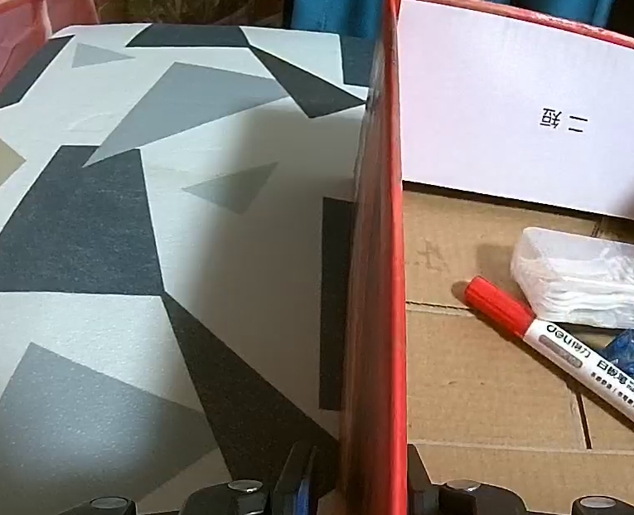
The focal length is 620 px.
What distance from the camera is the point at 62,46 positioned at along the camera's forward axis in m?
0.52

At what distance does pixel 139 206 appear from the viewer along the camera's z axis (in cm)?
34.8

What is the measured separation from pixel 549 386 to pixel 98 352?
21.0 cm

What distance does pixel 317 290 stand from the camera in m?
0.31

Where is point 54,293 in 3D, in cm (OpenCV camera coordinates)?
(-13.3, 1.6, 29.4)

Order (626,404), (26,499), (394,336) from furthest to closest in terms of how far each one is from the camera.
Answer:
(626,404) → (26,499) → (394,336)

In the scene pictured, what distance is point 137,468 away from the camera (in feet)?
0.75

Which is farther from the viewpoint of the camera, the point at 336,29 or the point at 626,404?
the point at 336,29

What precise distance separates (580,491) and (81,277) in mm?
259

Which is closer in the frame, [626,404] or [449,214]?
[626,404]

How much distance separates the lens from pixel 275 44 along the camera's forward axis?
0.53 metres

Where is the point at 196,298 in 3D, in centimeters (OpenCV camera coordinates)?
(-5.9, 1.9, 29.7)

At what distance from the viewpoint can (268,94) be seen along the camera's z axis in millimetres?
456

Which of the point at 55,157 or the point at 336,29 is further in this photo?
the point at 336,29

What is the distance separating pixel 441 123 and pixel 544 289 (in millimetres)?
112

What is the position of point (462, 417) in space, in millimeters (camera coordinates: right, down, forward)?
(63, 69, 259)

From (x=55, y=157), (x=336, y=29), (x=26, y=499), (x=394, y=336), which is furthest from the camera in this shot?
(x=336, y=29)

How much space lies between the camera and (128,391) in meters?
0.26

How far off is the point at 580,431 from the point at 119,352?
0.21m

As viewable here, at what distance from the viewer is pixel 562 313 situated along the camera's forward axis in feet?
0.96

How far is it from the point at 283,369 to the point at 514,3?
49.5 cm

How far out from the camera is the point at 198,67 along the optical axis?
48.8 centimetres
